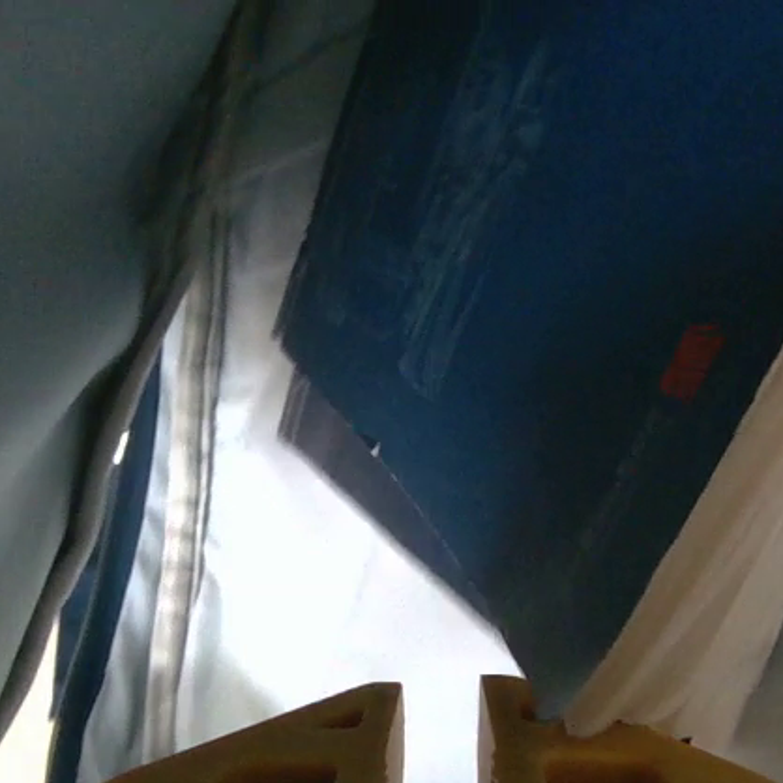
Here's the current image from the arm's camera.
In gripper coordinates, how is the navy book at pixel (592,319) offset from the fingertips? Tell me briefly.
That's 1.7 cm to the right, 4.8 cm up and 1.3 cm forward.
